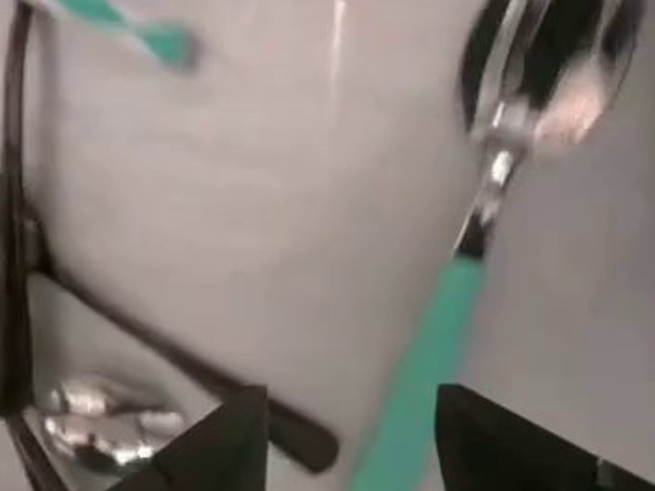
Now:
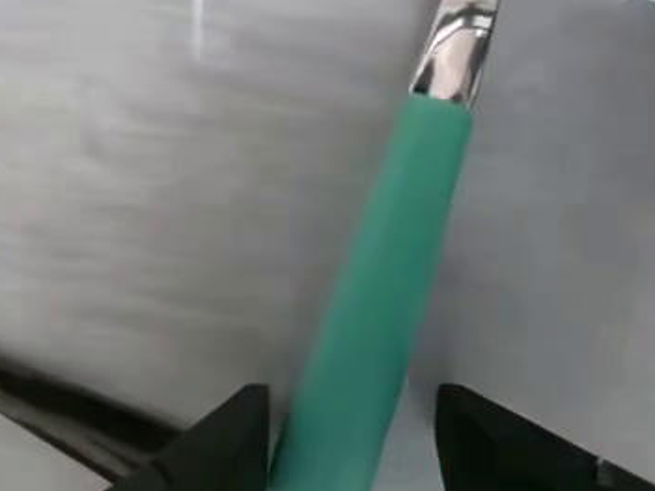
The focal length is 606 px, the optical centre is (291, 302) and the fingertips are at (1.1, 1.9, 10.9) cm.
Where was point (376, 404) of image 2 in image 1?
[420, 413]
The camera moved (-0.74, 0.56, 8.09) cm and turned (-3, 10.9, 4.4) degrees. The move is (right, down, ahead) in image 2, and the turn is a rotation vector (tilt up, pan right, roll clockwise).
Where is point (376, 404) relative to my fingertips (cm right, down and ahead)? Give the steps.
Same point in image 1: (420, 413)
Lens distortion: small
With the camera's turn undone = (420, 413) rotated by (3, -10.9, -4.4) degrees = (309, 373)
Parallax in x = 309 − 376 = -67 px
Pixels from centre = 309 − 291 = 18 px
Depth = (focal length × move right − pixels from centre × move ahead) ÷ parallax = (606 × (-0.74) − 18 × 8.09) ÷ (-67) = (-448.44 − 145.62) ÷ (-67) = -594.06 ÷ (-67) = 8.9 cm
Right of the camera = (x − centre x) × depth ÷ focal length = (376 − 291) × 8.9 ÷ 606 = 1.2 cm
Down from the camera = (y − centre y) × depth ÷ focal length = (404 − 302) × 8.9 ÷ 606 = 1.5 cm
Offset = (right, down, depth) − fingertips = (1.2, 1.5, 8.9) − (1.1, 1.9, 10.9) = (0.1, -0.4, -2.0) cm
Between the fingers? maybe
